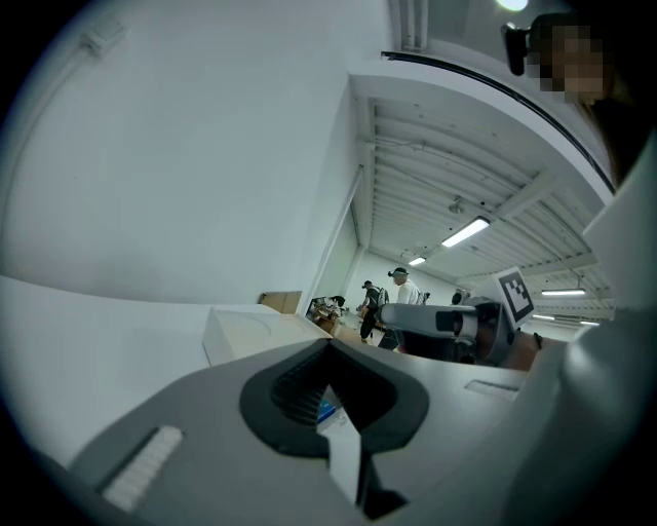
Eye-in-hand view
**What distance is the lid at (247, 332) from the camera at in feet?**
roughly 0.8 ft

**please estimate depth for the spot at (440, 216)
Give it in feet.**
roughly 7.7 ft

**Tell me the distance between the camera and the spot at (399, 214). Give it in feet.**
roughly 9.7 ft

